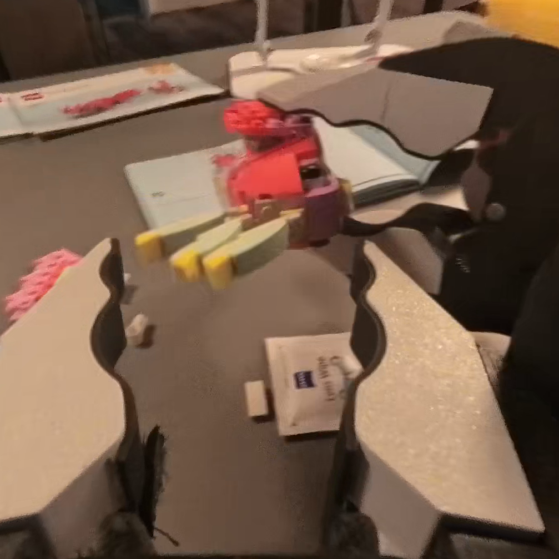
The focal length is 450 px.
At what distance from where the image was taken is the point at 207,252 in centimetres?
12.8

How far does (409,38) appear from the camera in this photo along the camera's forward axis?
628 millimetres

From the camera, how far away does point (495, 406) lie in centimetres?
8.1

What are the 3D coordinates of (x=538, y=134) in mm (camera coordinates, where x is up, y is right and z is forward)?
(43, 76, 142)

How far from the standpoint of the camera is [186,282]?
0.26 meters

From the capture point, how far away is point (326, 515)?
0.17m

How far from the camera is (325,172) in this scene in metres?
0.16

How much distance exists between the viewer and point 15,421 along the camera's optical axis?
70 millimetres

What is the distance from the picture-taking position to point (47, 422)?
70 millimetres

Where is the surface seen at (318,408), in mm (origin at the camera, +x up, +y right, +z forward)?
(-57, 16, 197)

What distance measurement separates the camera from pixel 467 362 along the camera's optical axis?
90mm
